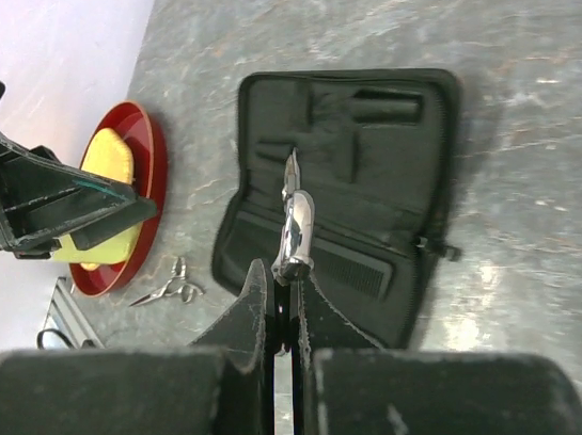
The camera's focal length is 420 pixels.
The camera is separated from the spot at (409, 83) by 26.4 cm.
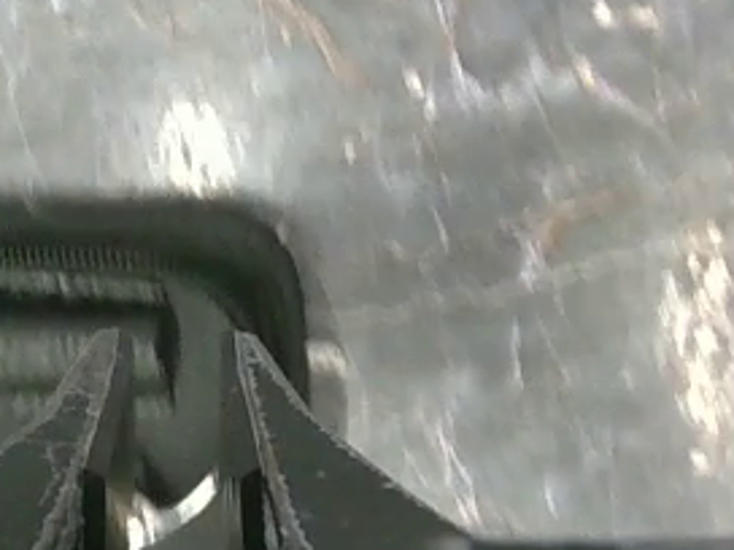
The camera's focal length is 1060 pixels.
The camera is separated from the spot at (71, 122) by 19.0 cm.
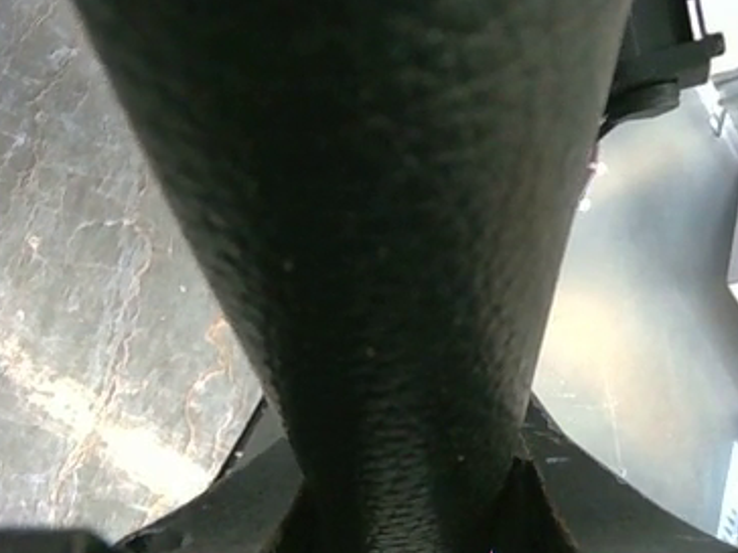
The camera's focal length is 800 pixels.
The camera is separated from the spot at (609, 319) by 60.6 cm.
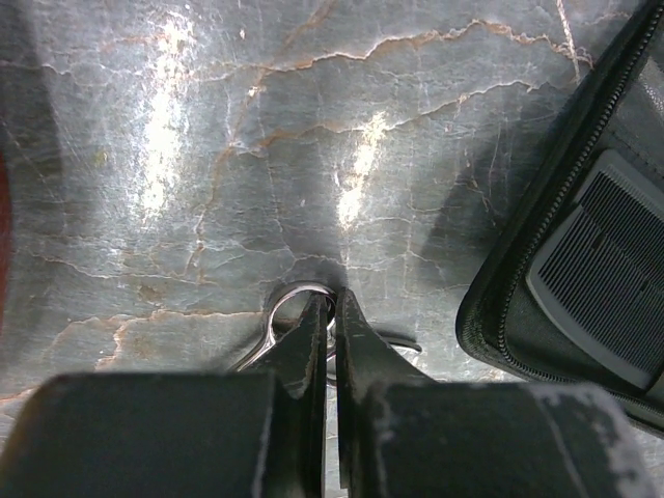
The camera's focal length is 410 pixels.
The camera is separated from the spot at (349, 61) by 11.5 cm.
